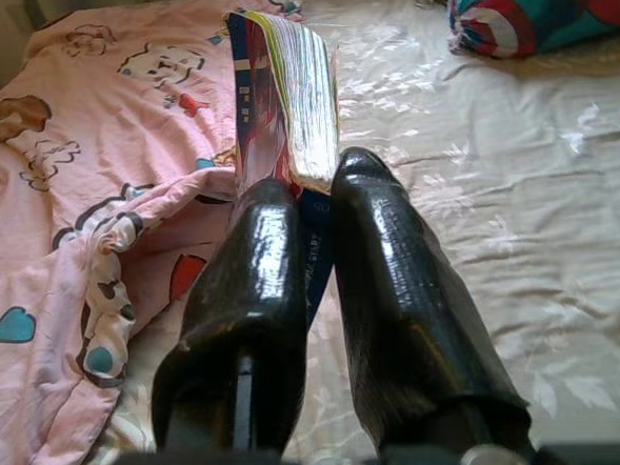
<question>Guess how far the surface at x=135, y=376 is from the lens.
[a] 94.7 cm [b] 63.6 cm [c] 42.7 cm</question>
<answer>[c]</answer>
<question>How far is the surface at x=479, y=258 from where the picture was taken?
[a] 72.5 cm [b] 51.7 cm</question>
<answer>[b]</answer>
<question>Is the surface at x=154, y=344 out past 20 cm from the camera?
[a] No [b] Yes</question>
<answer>[b]</answer>
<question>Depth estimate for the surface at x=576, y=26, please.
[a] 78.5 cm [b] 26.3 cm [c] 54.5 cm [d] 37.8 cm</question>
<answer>[a]</answer>
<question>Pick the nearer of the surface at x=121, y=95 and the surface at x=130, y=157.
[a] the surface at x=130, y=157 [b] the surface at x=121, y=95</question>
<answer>[a]</answer>
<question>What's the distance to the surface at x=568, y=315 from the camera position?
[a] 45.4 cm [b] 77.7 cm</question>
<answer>[a]</answer>
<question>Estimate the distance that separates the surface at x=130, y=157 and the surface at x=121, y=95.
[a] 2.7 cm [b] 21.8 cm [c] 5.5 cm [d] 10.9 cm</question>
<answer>[b]</answer>
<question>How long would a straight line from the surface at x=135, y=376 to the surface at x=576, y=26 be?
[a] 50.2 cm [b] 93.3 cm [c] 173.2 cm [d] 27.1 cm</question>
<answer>[b]</answer>
